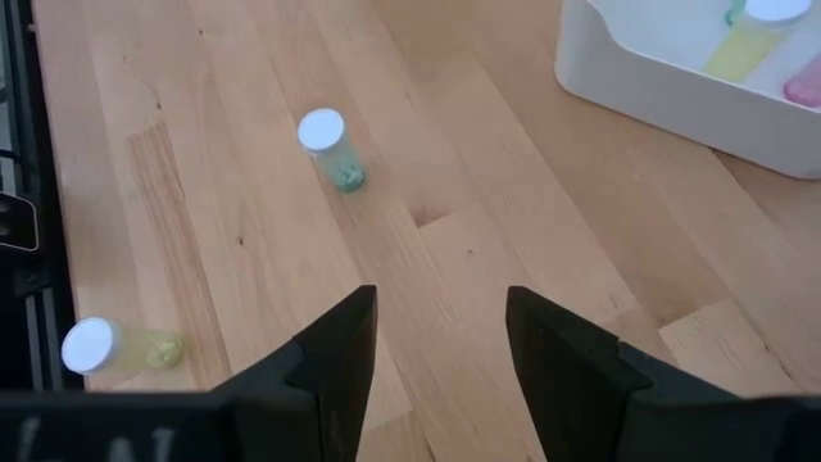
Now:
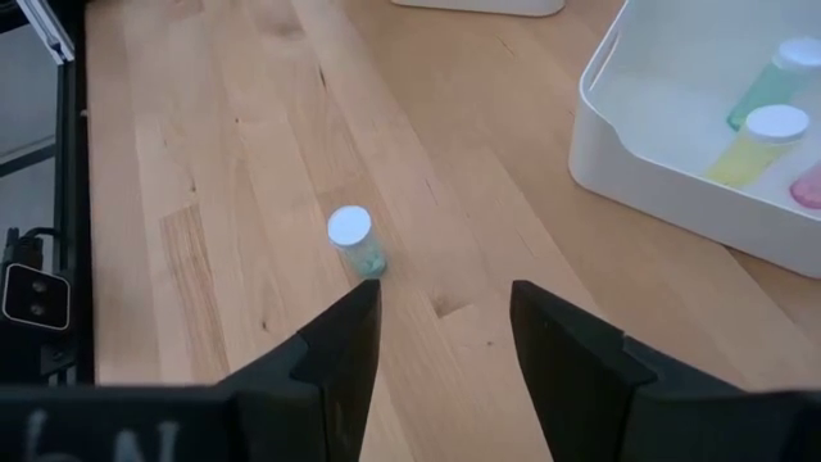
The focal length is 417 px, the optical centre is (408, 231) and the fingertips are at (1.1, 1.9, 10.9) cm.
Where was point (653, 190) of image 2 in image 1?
[642, 90]
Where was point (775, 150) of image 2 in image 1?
[772, 38]
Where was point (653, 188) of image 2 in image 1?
[642, 86]
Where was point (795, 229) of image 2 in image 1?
[797, 124]
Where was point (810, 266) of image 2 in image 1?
[797, 165]
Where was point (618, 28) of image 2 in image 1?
out of view
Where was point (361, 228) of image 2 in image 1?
[333, 133]
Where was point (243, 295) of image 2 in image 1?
[217, 214]
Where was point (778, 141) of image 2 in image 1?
[777, 26]
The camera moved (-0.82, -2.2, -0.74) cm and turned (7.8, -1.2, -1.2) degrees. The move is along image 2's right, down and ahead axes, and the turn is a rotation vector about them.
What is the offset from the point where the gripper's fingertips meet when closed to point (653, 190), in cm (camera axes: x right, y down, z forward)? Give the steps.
Match in image 1: (642, 90)
Lens distortion: small
With the camera's turn undone = (642, 90) rotated by (-7.8, 1.2, 1.2) degrees = (647, 154)
Disparity in y = 154 - 190 = -36 px
Pixels from centre = 154 - 231 = -77 px
Depth = (focal length * move down - pixels from centre * move ahead) / disparity = (417 * (-2.2) - (-77) * (-0.74)) / (-36) = (-917.4 - 56.98) / (-36) = -974.38 / (-36) = 27.1 cm
Right of the camera: about 16.1 cm
Down from the camera: about -2.7 cm
From the fingertips = (right, down, depth) - fingertips = (16.1, -2.7, 27.1) - (1.1, 1.9, 10.9) = (15.0, -4.6, 16.2) cm
Is that point where the fingertips would close? no
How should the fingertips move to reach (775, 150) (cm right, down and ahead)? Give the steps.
Match in image 1: (772, 38)
Lens distortion: small
With the camera's turn undone = (772, 38) rotated by (-7.8, 1.2, 1.2) degrees = (772, 108)
Disparity in y = 108 - 150 = -42 px
Pixels from centre = 108 - 231 = -123 px
Depth = (focal length * move down - pixels from centre * move ahead) / disparity = (417 * (-2.2) - (-123) * (-0.74)) / (-42) = (-917.4 - 91.02) / (-42) = -1008.42 / (-42) = 24.0 cm
Right of the camera: about 21.4 cm
Down from the camera: about -4.7 cm
From the fingertips = (right, down, depth) - fingertips = (21.4, -4.7, 24.0) - (1.1, 1.9, 10.9) = (20.3, -6.6, 13.1) cm
Is that point where the fingertips would close? no
